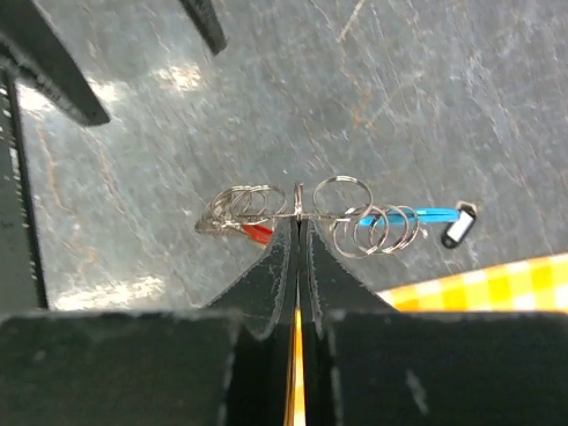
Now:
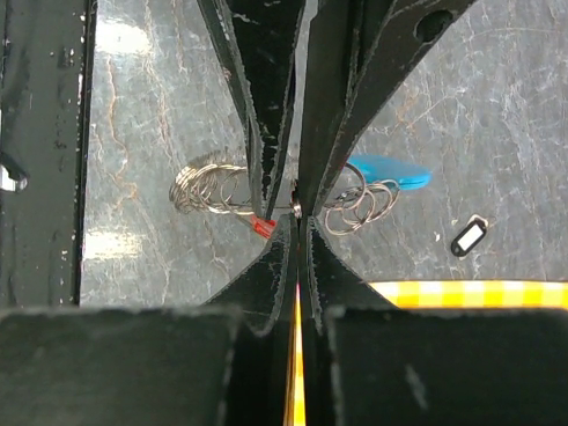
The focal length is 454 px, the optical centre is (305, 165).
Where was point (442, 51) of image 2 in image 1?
[387, 39]
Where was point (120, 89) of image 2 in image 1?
[57, 154]
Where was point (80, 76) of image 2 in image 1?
[13, 151]
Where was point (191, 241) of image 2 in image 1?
[163, 293]
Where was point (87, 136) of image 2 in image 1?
[32, 209]
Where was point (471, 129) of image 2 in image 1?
[436, 112]
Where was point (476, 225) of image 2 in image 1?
[463, 212]
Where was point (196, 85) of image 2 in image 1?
[134, 132]
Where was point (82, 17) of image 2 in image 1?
[1, 90]
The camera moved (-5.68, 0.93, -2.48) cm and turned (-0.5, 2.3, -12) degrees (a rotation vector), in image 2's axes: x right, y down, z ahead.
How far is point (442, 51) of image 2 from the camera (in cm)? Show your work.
In image 1: (387, 39)
Lens distortion: small
Without the rotation = (387, 39) rotated by (0.5, -2.3, 12) degrees = (393, 54)
Parallax in x = 393 - 442 = -49 px
Pixels from centre = 393 - 305 = 88 px
Depth = (focal length * move right - pixels from centre * move ahead) / parallax = (454 * (-5.68) - 88 * (-2.48)) / (-49) = (-2578.72 - (-218.24)) / (-49) = -2360.48 / (-49) = 48.2 cm
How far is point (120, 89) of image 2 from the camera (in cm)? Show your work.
In image 1: (57, 154)
Lens distortion: small
Without the rotation = (57, 154) rotated by (0.5, -2.3, 12) degrees = (41, 95)
Parallax in x = 41 - 120 = -79 px
Pixels from centre = 41 - 305 = -264 px
Depth = (focal length * move right - pixels from centre * move ahead) / parallax = (454 * (-5.68) - (-264) * (-2.48)) / (-79) = (-2578.72 - 654.72) / (-79) = -3233.44 / (-79) = 40.9 cm
